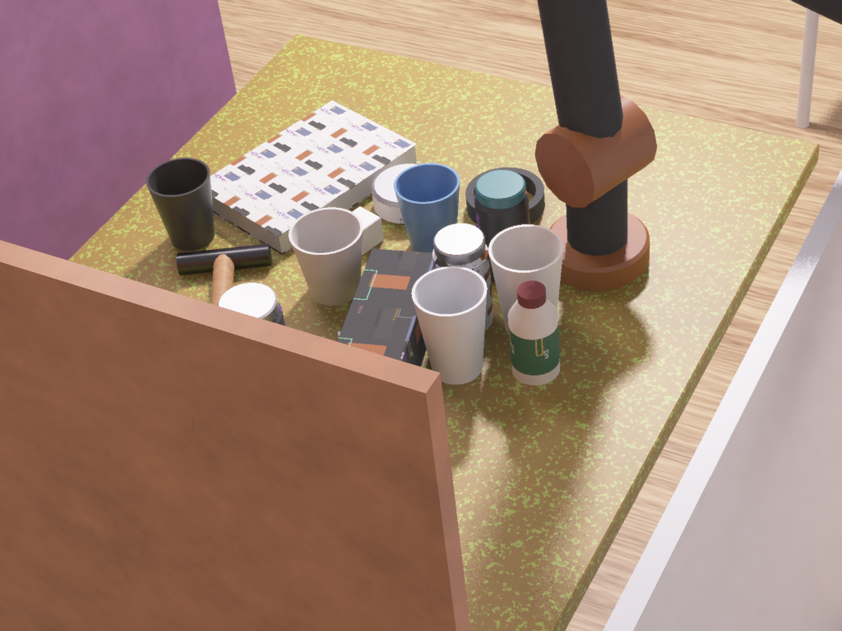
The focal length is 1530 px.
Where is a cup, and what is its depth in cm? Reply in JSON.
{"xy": [333, 268], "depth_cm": 172.4}
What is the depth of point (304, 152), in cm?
195.2
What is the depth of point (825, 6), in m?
1.458
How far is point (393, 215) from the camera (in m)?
1.860
